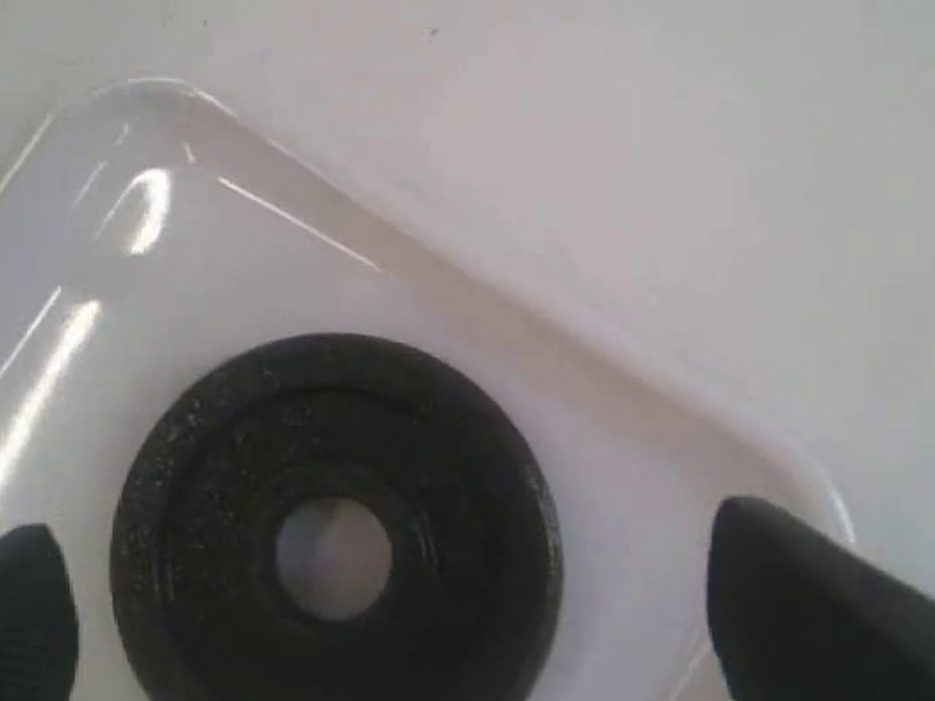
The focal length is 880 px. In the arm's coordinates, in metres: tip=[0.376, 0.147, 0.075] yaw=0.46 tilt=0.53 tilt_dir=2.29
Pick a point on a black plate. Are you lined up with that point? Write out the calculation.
Black plate: at (463, 607)
Where the gripper would land: (406, 591)
Error right in the picture ≈ 0.012 m
Error up in the picture ≈ -0.004 m
Picture right, in the arm's axes = (cos(yaw), sin(yaw)) = (cos(0.46), sin(0.46)) = (0.896, 0.444)
Picture up, in the arm's axes = (-sin(yaw), cos(yaw)) = (-0.444, 0.896)
Move = error right × picture right + error up × picture up = 0.012 × (0.896, 0.444) + (-0.004) × (-0.444, 0.896) = (0.013, 0.002) m
New position = tip + move = (0.376, 0.147) + (0.013, 0.002) = (0.389, 0.149) m
Distance to move = √(0.013² + 0.002²) = 0.013 m
Lined up (within 0.02 m)? 0.013 < 0.02, so yes
